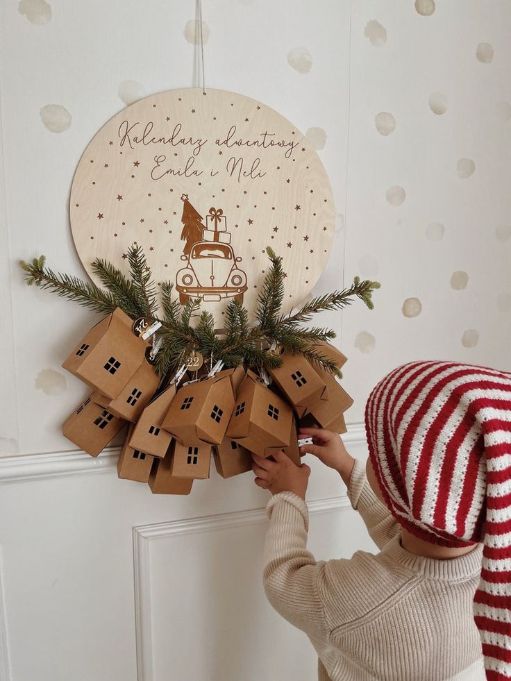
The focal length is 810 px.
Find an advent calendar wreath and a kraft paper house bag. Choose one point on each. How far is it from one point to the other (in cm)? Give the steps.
Advent calendar wreath: pixel (201, 289), depth ≈ 127.5 cm
Kraft paper house bag: pixel (107, 355), depth ≈ 116.0 cm
Gap across the image ≈ 16.2 cm
Depth gap = 127.5 − 116.0 = 11.5 cm
Distance = √(gap across the image² + depth gap²) = √(16.2² + 11.5²) = 19.9 cm
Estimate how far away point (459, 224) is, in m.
1.463
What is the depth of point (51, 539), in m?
1.277
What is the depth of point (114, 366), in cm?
117.0
